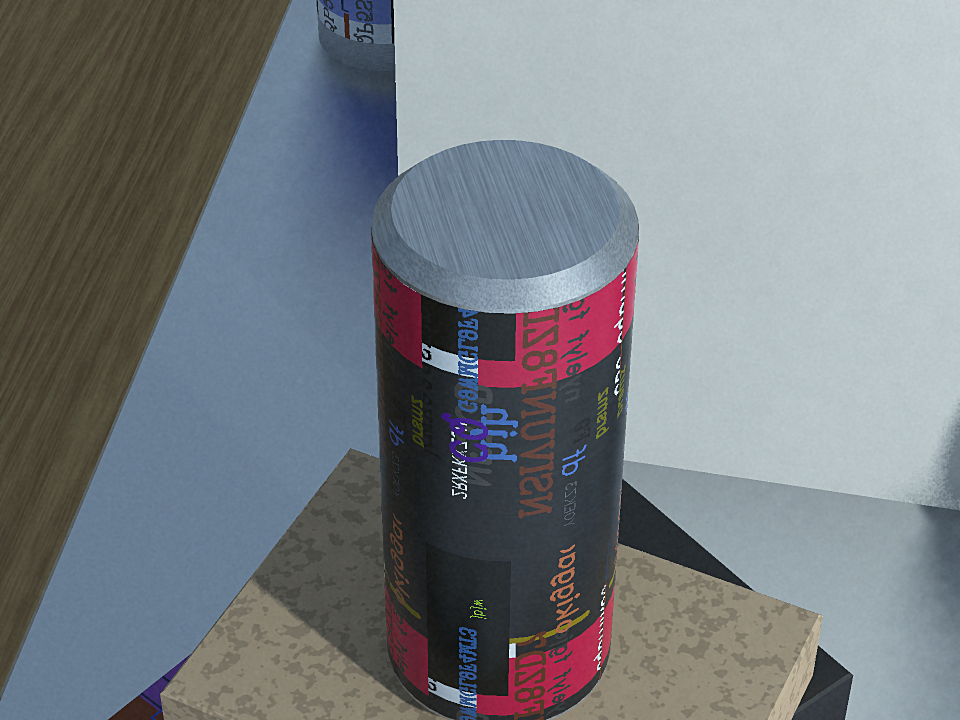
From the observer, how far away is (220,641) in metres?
0.50

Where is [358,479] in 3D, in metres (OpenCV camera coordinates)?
(-0.032, 0.031, 0.545)

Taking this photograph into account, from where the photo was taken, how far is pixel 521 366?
405 mm

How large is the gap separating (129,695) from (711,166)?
262 mm

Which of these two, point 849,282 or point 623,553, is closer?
point 623,553

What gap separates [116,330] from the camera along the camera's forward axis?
2118 millimetres

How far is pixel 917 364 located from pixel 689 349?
0.08 metres

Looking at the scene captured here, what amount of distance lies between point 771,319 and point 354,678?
28.2 centimetres

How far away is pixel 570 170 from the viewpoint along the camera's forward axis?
1.381ft

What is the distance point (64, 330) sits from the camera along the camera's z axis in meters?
2.12

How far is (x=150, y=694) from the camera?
557 mm

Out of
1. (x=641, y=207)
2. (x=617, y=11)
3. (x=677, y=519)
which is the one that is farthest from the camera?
(x=677, y=519)

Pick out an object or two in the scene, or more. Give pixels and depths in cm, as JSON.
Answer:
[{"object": "can", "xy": [502, 423], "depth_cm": 41.4}]

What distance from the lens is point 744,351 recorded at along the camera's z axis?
0.74 meters

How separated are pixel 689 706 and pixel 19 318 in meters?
1.73

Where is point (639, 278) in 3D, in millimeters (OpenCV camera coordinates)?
(55, -28, 728)

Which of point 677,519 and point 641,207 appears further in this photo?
point 677,519

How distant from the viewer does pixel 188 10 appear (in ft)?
8.41
